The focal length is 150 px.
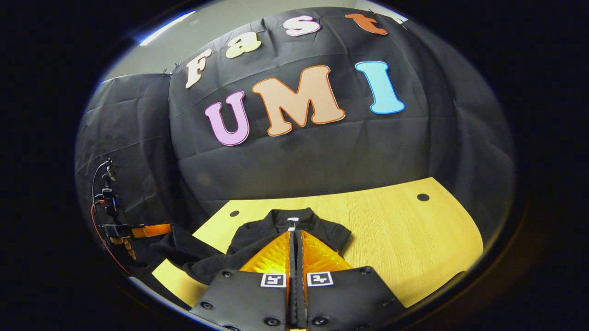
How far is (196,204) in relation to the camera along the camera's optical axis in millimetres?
1056

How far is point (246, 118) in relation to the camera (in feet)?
2.179

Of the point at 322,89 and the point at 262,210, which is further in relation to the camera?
the point at 262,210

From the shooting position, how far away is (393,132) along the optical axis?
0.518 meters

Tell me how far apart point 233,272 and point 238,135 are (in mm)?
762

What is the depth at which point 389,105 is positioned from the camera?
473mm

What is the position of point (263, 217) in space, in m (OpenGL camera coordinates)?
(-0.117, -0.181, -0.624)

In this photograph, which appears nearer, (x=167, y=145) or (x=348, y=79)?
(x=348, y=79)

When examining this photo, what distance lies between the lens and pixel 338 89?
506 millimetres

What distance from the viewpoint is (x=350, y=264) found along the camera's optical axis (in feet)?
0.985

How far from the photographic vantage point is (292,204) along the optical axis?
683 millimetres

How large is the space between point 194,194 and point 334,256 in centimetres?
120.7

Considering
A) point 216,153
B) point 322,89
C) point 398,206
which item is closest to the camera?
point 398,206

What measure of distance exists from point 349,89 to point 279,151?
44.8cm

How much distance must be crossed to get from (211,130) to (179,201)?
67.5 cm

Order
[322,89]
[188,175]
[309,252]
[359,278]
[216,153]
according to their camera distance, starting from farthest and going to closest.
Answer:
1. [188,175]
2. [216,153]
3. [322,89]
4. [309,252]
5. [359,278]

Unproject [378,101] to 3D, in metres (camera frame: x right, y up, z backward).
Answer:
(0.365, 0.375, -0.480)

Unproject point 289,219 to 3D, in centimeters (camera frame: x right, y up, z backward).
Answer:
(-0.7, -16.6, -54.3)

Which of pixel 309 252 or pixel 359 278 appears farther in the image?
pixel 309 252

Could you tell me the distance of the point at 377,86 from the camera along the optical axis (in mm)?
449

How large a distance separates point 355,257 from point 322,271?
0.326 m

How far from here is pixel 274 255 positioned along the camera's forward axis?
0.095 meters

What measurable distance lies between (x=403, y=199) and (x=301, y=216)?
418 millimetres
